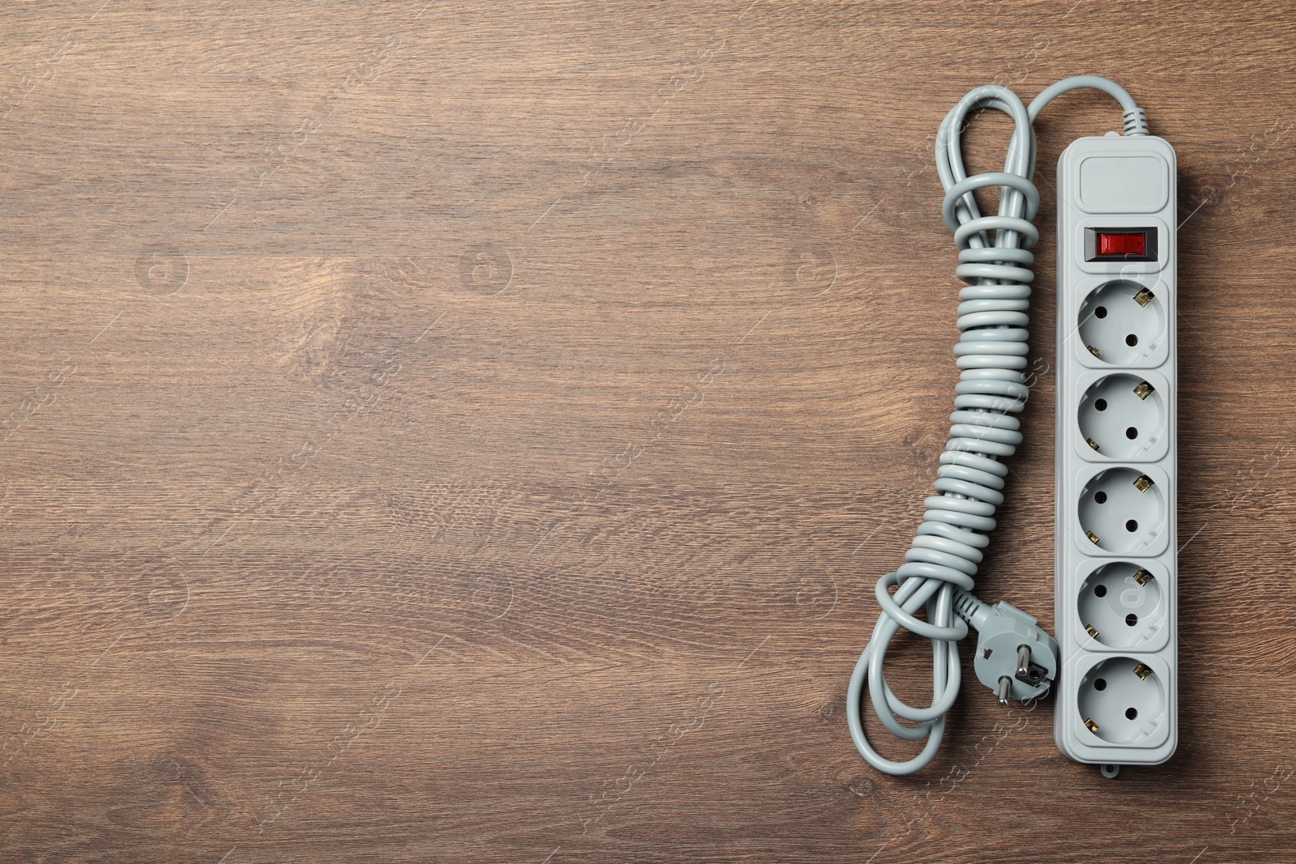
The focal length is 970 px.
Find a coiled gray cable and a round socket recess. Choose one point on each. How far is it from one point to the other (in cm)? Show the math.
Coiled gray cable: pixel (971, 417), depth ≈ 43.5 cm
Round socket recess: pixel (1121, 323), depth ≈ 45.5 cm
Gap across the image ≈ 8.9 cm
Depth gap = 45.5 − 43.5 = 2.0 cm
Distance = √(gap across the image² + depth gap²) = √(8.9² + 2.0²) = 9.1 cm
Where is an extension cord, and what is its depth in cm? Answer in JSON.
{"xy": [997, 438], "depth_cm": 42.9}
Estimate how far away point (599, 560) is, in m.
0.48
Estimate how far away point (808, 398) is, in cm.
48.1
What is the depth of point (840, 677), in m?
0.48
